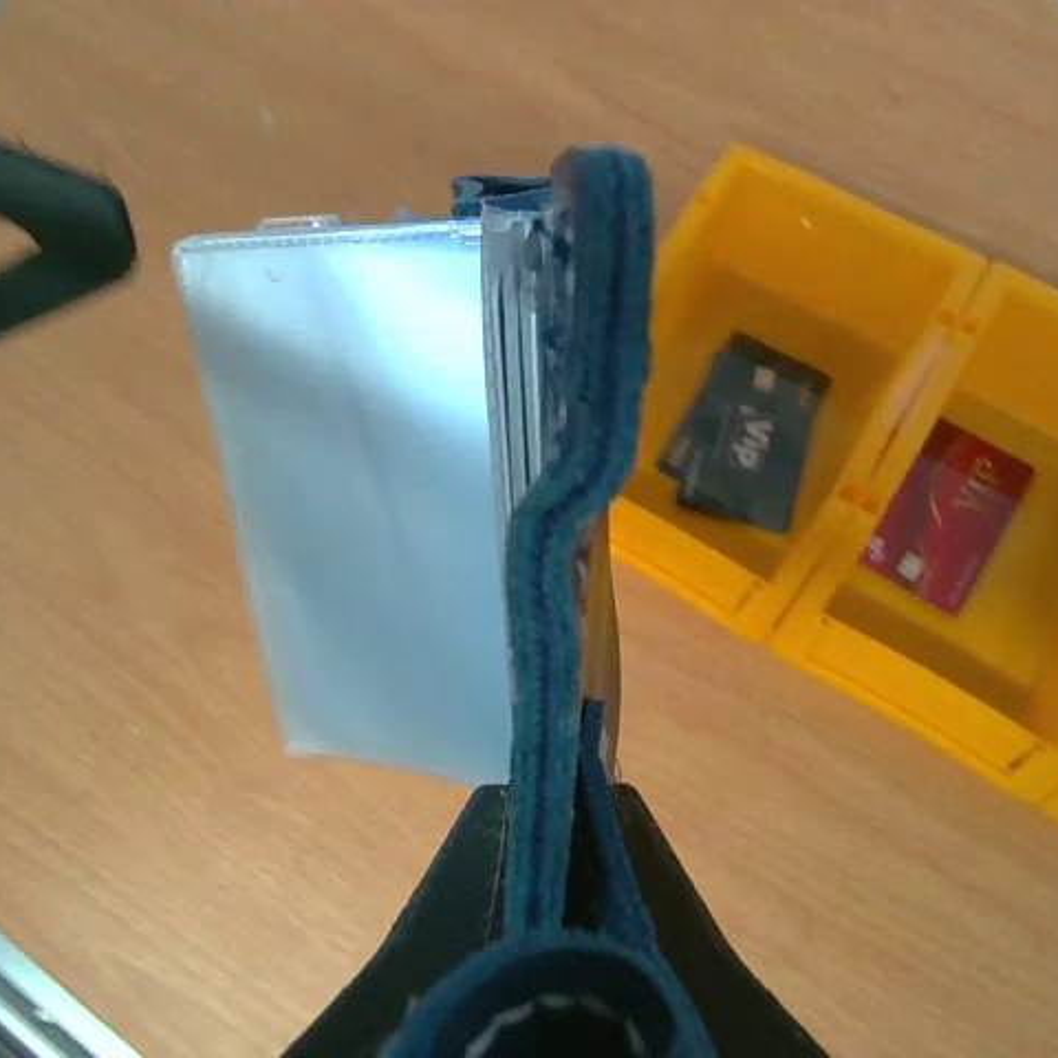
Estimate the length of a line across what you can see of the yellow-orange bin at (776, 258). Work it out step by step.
Actual span ≈ 18.0 cm
Edge pixels: (670, 585), (863, 201)
Span in the image = √((863 - 670)² + (585 - 201)²) = 430 px
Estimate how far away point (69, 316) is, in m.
0.451
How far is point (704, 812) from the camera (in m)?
0.367
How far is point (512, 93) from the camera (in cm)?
48.4
